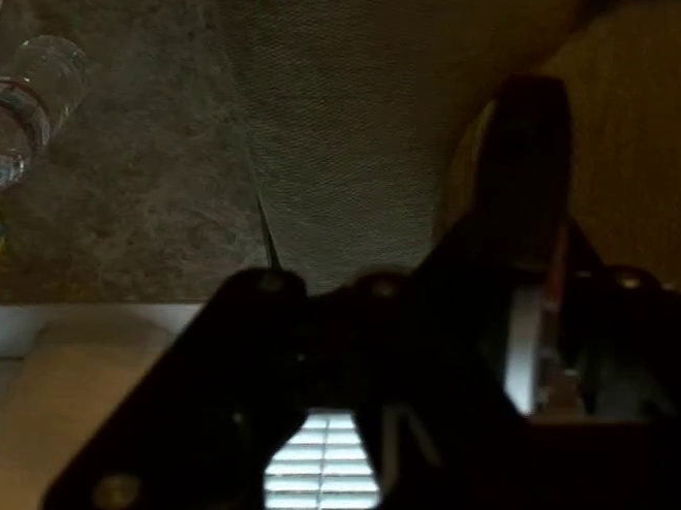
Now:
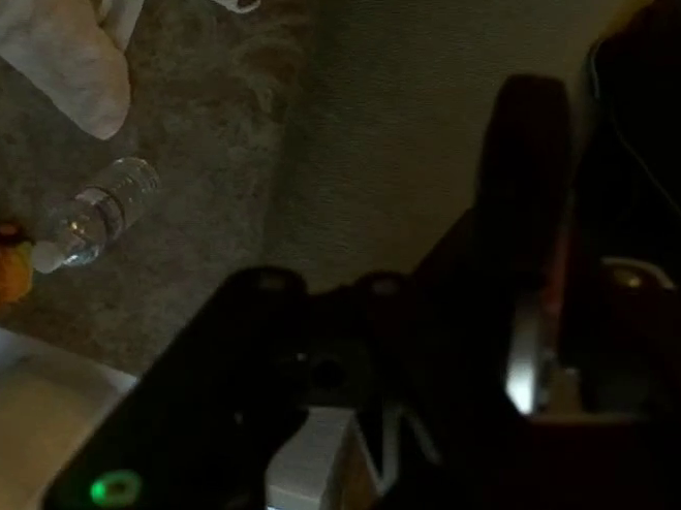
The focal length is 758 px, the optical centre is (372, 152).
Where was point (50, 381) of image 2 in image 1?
[79, 343]
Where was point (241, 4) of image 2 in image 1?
out of view
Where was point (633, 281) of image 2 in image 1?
on the gripper
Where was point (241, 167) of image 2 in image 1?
out of view
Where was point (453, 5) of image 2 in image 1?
out of view
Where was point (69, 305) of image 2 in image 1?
[56, 250]
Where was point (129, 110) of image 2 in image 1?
out of view
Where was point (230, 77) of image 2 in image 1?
out of view
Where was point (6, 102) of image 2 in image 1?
out of view
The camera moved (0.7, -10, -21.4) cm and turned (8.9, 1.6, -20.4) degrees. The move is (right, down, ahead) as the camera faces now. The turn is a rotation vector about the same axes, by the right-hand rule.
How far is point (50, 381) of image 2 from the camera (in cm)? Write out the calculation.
Same point in image 1: (79, 343)
Lens distortion: small
Corrected for the turn = (79, 343) rotated by (-8.9, -1.6, 20.4) degrees = (-31, 348)
Disparity in x = -31 - 50 = -81 px
Pixels from centre = -31 - 372 = -403 px
Depth = (focal length * move right - pixels from centre * move ahead) / disparity = (758 * 0.7 - (-403) * (-21.4)) / (-81) = (530.6 - 8624.2) / (-81) = -8093.6 / (-81) = 99.9 cm
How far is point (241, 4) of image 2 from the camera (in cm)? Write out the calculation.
Same point in image 1: out of view, so can't triangulate
Depth: about 77.2 cm
